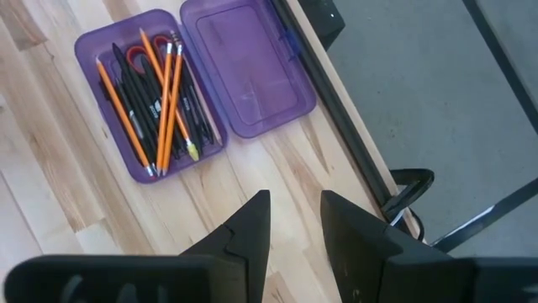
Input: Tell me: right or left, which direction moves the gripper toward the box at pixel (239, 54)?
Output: left
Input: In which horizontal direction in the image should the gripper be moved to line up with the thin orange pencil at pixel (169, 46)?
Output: left
